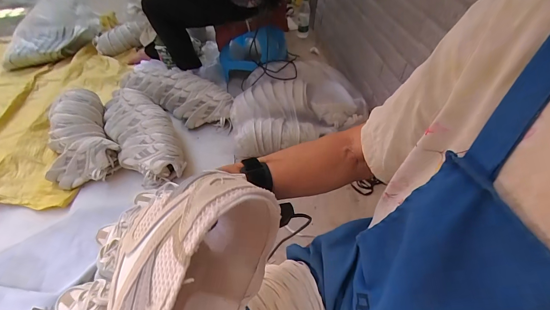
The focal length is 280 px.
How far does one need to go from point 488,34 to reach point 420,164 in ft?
0.37

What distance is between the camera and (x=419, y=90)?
0.837 feet

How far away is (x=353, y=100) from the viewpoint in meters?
1.14

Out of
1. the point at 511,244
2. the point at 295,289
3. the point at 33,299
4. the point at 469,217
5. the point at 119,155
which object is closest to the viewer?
the point at 511,244

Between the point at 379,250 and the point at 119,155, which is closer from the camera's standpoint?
the point at 379,250

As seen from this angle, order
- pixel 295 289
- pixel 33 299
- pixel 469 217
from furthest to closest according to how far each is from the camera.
pixel 33 299 → pixel 295 289 → pixel 469 217

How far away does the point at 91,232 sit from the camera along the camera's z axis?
2.894 feet

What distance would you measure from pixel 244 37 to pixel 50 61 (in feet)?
3.82

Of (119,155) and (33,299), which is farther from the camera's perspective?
(119,155)

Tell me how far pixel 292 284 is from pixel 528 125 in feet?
0.96

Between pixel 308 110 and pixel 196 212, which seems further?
pixel 308 110

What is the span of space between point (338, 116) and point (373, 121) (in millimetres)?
795

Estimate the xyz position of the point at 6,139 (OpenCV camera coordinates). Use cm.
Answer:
(-112.6, -6.7, 118.6)

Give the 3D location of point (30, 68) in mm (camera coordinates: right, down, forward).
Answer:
(-1438, -506, 1662)

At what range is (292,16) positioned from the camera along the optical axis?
76.03 inches

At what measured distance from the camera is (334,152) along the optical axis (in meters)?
0.38

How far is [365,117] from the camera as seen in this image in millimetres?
1130

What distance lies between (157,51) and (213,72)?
30.0 centimetres

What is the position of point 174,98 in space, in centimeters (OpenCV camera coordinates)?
(-42.3, -23.5, 118.5)

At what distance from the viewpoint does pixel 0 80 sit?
5.300ft

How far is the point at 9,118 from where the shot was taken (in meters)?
1.26

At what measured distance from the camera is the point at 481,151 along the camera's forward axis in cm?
20.2

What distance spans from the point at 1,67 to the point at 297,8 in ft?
5.95
